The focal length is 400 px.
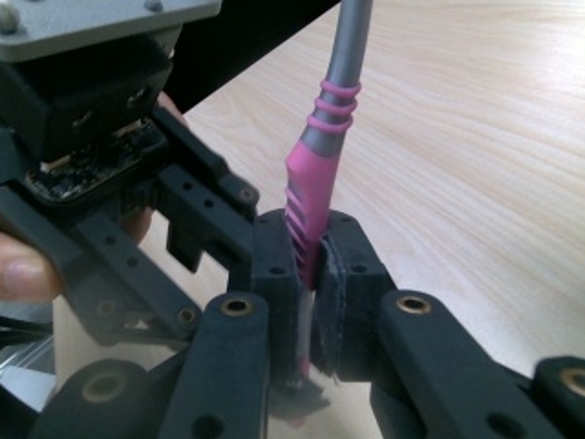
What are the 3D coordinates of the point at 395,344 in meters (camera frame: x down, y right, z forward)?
(0.021, 0.017, 0.066)

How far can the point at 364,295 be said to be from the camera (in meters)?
0.080

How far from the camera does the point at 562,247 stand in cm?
21.6

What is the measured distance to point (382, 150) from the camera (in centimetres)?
31.8

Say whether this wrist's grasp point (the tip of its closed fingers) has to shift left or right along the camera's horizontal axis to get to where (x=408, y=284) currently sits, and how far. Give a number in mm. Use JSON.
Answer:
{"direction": "right", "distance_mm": 65}

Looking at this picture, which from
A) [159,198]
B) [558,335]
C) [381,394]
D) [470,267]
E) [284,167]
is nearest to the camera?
[381,394]

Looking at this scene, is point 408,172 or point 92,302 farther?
point 408,172

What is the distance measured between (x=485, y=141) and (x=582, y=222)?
86mm

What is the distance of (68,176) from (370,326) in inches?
4.01

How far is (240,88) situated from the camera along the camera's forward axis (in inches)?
19.32

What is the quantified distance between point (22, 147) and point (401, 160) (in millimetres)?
249

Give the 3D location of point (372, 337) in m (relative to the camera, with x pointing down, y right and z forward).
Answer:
(0.024, 0.016, 0.082)

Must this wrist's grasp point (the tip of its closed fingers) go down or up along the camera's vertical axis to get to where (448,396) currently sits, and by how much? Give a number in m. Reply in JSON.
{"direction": "down", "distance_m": 0.017}

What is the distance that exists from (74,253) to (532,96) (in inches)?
12.39

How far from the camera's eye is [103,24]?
9.4cm

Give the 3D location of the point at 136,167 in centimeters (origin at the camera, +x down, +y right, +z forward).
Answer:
(-1.8, -5.5, 13.6)

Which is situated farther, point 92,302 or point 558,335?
point 558,335

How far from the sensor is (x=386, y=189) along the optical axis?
291 millimetres

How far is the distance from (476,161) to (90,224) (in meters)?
0.247

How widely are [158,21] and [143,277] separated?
2.78 inches

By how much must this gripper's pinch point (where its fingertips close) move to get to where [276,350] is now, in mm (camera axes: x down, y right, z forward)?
(21, -5, -31)

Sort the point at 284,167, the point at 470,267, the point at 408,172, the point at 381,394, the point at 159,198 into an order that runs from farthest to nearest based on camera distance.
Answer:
the point at 284,167 > the point at 408,172 > the point at 470,267 > the point at 159,198 > the point at 381,394

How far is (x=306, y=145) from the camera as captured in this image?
8.8 cm

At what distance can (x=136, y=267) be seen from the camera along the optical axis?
115 mm

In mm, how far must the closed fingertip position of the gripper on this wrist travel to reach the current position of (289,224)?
12

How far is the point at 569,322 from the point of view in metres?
0.193

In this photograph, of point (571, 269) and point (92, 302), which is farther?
point (571, 269)
